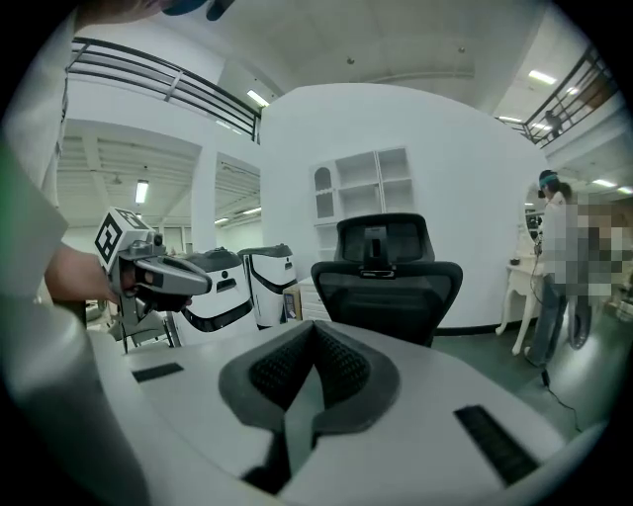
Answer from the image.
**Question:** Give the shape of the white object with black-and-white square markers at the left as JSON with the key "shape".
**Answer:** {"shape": "cube"}

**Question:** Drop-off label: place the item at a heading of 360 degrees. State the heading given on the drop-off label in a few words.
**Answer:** 360 degrees

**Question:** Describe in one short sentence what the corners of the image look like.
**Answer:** The corners are dark, as in a fisheye view with heavy vignetting.

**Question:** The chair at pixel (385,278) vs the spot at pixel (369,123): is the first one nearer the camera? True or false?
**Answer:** true

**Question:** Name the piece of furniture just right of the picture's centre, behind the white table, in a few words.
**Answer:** A black mesh office chair

